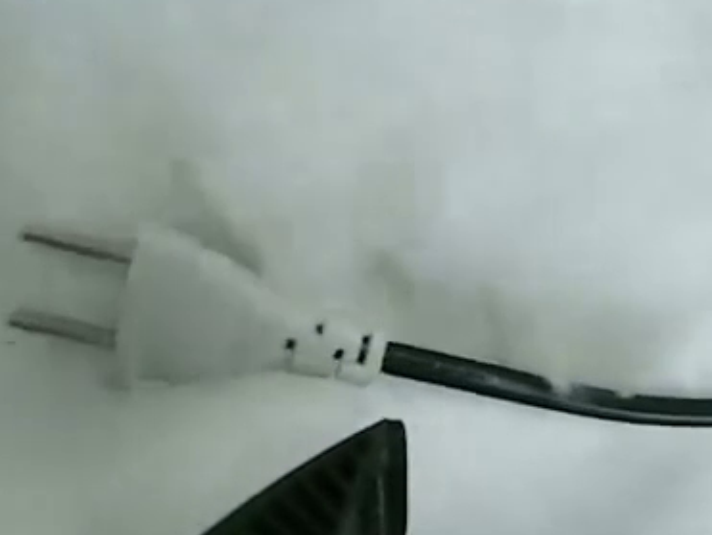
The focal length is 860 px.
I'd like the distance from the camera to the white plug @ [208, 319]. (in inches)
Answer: 5.5 in
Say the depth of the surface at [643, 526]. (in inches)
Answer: 5.9 in
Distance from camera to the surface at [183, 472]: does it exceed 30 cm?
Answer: Nope
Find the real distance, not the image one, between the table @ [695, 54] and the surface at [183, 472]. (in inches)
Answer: 4.2 in
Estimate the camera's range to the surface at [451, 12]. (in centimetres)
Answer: 12.1 cm
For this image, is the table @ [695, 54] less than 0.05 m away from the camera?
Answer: Nope
